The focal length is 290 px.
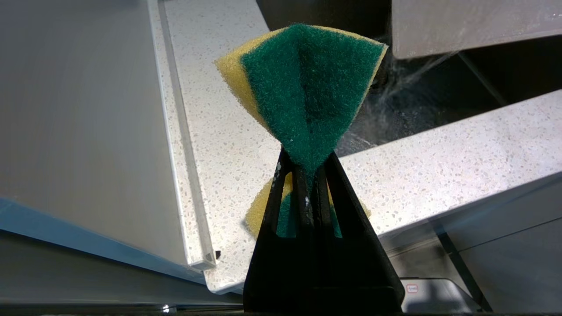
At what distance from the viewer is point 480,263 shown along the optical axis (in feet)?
2.90

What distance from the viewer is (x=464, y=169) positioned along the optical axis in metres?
0.33

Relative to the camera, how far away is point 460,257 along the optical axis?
968mm

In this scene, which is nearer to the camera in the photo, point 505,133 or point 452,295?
point 505,133

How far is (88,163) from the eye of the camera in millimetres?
149

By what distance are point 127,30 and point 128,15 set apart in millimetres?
37

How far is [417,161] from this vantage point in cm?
33.8

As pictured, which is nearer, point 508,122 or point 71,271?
point 71,271

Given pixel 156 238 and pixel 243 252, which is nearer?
pixel 156 238

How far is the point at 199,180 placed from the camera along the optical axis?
0.34 metres

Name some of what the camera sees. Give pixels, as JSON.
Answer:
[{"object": "green-and-yellow sponge", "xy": [307, 87]}]

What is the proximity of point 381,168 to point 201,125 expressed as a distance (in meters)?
0.23

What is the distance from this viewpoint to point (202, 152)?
0.36 m

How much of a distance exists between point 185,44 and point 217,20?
75mm

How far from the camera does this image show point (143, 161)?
0.23 metres

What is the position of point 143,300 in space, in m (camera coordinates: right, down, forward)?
(-0.120, 0.121, 0.248)

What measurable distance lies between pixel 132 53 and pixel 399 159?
311mm

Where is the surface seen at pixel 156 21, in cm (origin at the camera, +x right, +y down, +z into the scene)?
(-18.5, -20.6, 42.0)
